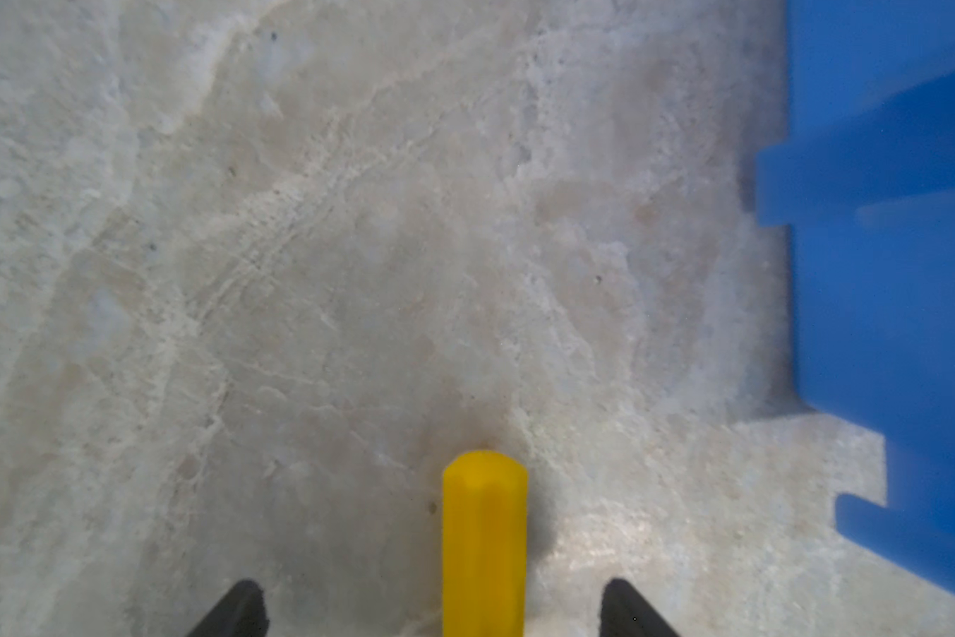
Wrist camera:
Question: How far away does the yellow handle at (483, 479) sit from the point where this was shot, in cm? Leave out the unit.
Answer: 9.5

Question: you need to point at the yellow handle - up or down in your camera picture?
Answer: up

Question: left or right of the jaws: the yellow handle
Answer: right

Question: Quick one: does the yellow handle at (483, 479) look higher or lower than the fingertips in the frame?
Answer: higher

